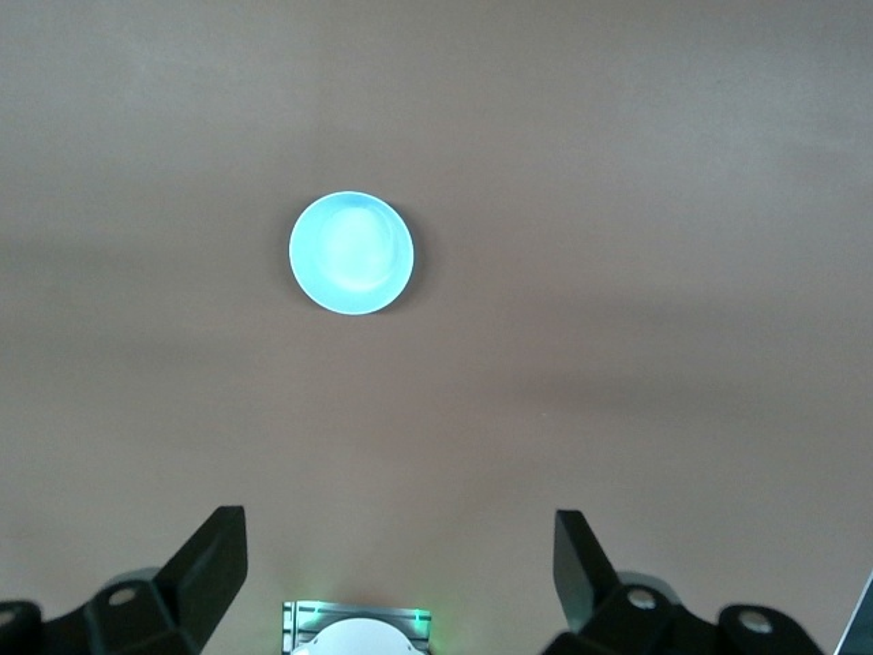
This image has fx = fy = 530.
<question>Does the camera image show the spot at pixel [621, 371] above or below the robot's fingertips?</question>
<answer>above</answer>
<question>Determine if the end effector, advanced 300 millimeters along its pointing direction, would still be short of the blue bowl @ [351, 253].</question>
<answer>yes</answer>
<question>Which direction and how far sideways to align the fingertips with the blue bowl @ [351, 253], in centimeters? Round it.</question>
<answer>8 left</answer>
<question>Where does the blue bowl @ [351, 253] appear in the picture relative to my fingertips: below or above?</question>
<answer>above</answer>
